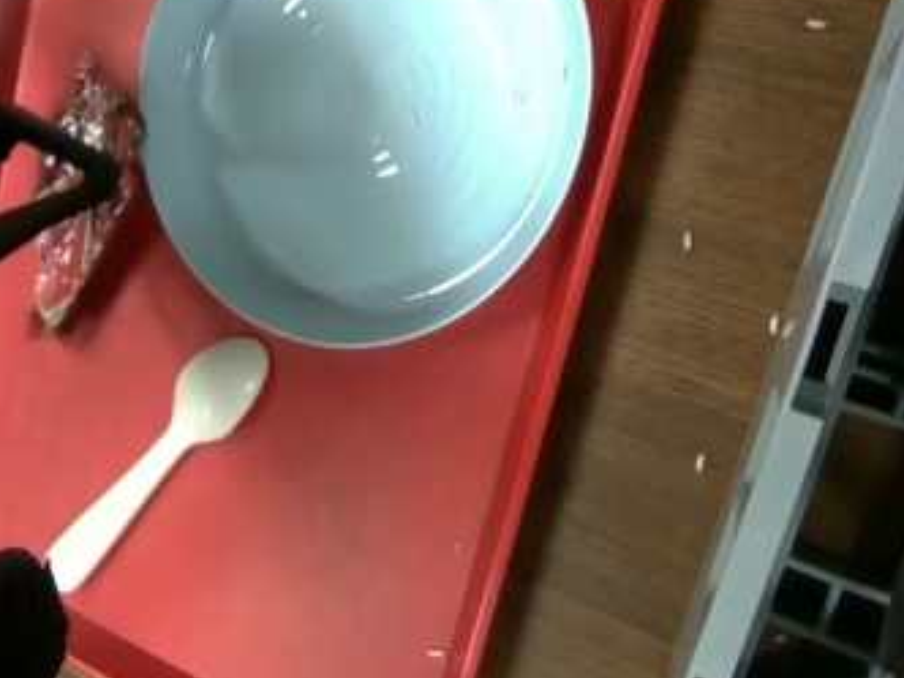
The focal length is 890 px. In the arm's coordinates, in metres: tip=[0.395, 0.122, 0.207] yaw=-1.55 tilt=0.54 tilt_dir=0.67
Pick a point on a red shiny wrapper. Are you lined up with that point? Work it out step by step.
Red shiny wrapper: pixel (91, 102)
Where the gripper would land: (687, 374)
Offset right in the picture ≈ -0.246 m
Offset up in the picture ≈ 0.103 m
Picture right, in the arm's axes = (cos(yaw), sin(yaw)) = (cos(-1.55), sin(-1.55)) = (0.021, -1.000)
Picture up, in the arm's axes = (-sin(yaw), cos(yaw)) = (1.000, 0.021)
Move = offset right * picture right + offset up * picture up = -0.246 * (0.021, -1.000) + 0.103 * (1.000, 0.021) = (0.098, 0.248) m
New position = tip + move = (0.395, 0.122) + (0.098, 0.248) = (0.493, 0.370) m
Distance to move = sqrt(0.098^2 + 0.248^2) = 0.267 m
Lined up (within 0.02 m)? 0.267 >= 0.02, so no
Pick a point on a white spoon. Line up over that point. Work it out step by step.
White spoon: pixel (219, 385)
Where the gripper would land: (687, 374)
Offset right in the picture ≈ -0.184 m
Offset up in the picture ≈ -0.013 m
Picture right, in the arm's axes = (cos(yaw), sin(yaw)) = (cos(-1.55), sin(-1.55)) = (0.021, -1.000)
Picture up, in the arm's axes = (-sin(yaw), cos(yaw)) = (1.000, 0.021)
Move = offset right * picture right + offset up * picture up = -0.184 * (0.021, -1.000) + (-0.013) * (1.000, 0.021) = (-0.017, 0.184) m
New position = tip + move = (0.395, 0.122) + (-0.017, 0.184) = (0.378, 0.306) m
Distance to move = sqrt((-0.017)^2 + 0.184^2) = 0.185 m
Lined up to begin with (within 0.02 m)? 0.185 >= 0.02, so no
